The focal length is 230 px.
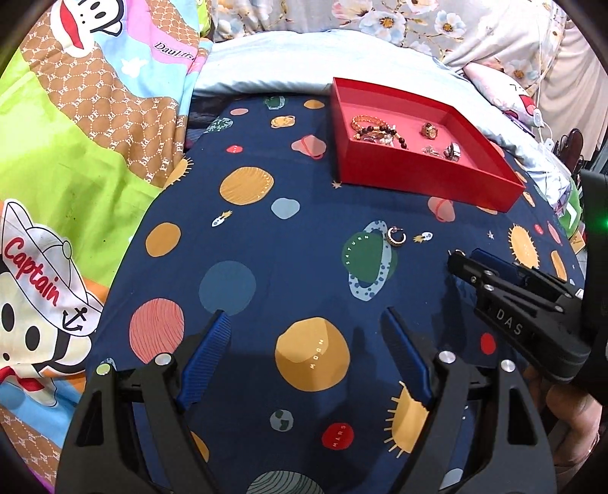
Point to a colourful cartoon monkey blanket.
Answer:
[76, 152]

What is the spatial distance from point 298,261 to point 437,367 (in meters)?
0.121

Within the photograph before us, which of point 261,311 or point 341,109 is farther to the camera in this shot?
point 341,109

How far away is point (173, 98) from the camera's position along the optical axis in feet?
0.877

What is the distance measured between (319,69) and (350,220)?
385mm

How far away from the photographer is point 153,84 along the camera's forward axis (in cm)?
26.4

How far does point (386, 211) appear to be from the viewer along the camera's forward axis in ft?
0.673

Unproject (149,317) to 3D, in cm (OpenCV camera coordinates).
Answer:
(-10.9, 5.0, 13.4)

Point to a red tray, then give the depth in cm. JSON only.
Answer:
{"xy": [426, 179], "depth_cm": 20.3}

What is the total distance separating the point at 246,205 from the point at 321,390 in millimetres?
157

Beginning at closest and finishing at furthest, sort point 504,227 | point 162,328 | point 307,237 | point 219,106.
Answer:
point 162,328 → point 307,237 → point 504,227 → point 219,106

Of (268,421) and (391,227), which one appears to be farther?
(391,227)

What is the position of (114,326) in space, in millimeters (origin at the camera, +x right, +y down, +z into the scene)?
(-142, 60, 125)

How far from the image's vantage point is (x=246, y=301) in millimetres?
149

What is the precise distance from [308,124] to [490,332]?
0.326 m

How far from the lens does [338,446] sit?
0.099m

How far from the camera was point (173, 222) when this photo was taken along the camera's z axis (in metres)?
0.182

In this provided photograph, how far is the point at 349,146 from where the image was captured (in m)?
0.183

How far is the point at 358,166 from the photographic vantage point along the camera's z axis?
0.200 meters
